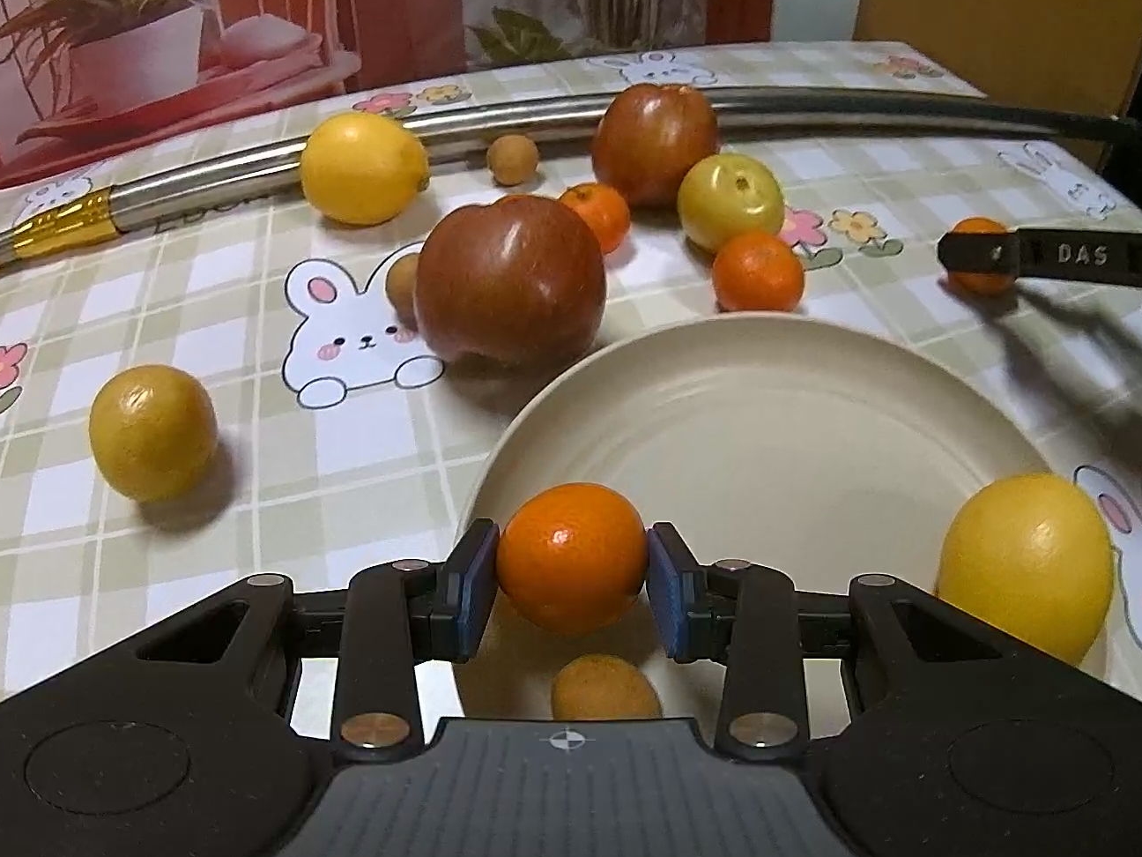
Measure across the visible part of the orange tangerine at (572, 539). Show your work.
Real span ≈ 3.4 cm
Opposite edges: (572, 483), (572, 636)
Apparent span = 636 − 483 = 153 px
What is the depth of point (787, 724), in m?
0.060
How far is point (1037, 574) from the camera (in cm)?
12.7
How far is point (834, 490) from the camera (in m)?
0.197
